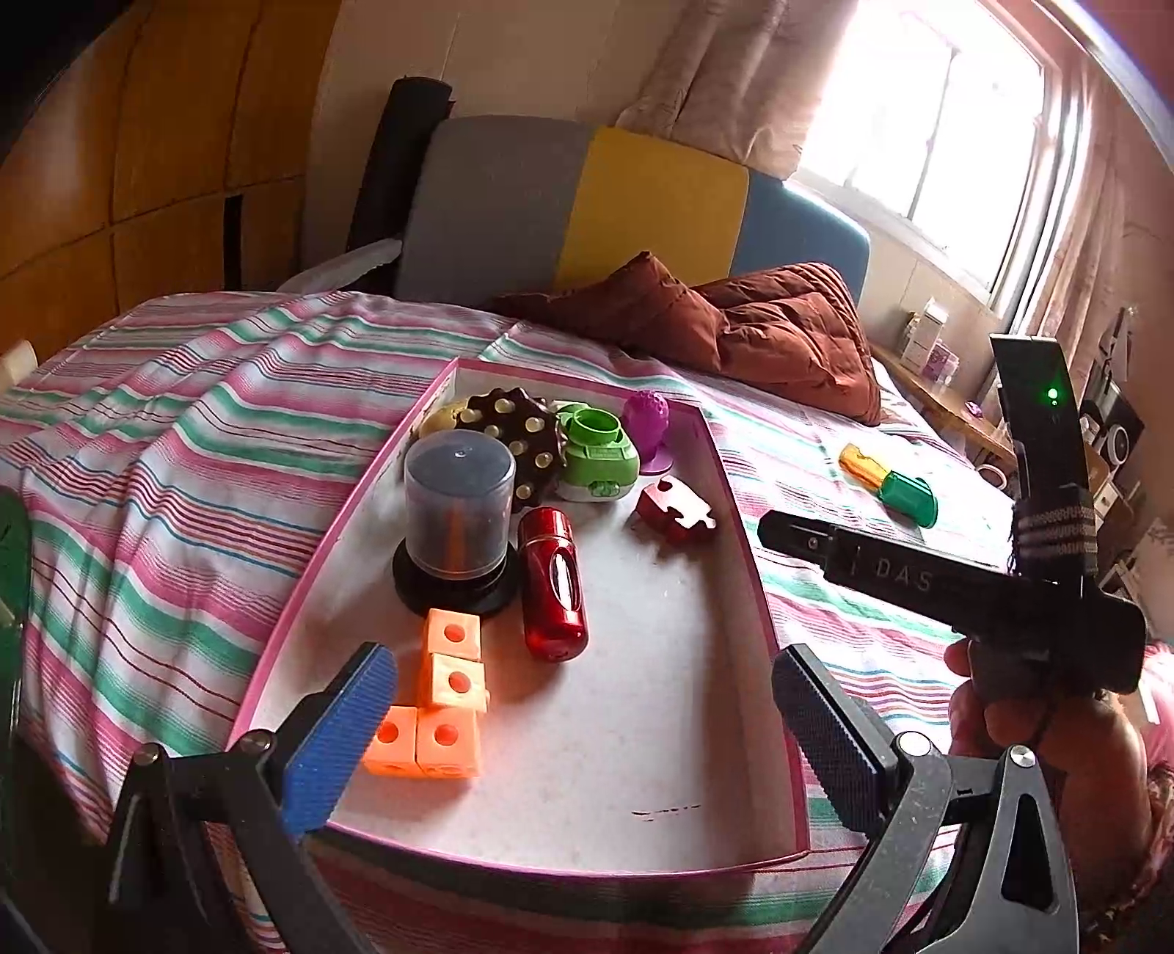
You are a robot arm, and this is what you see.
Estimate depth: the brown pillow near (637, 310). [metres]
0.434

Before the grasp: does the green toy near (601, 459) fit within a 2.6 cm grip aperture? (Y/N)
N

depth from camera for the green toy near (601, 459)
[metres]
0.236

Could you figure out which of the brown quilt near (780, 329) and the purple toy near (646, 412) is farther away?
brown quilt

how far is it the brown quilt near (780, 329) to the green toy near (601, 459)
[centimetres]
40.4

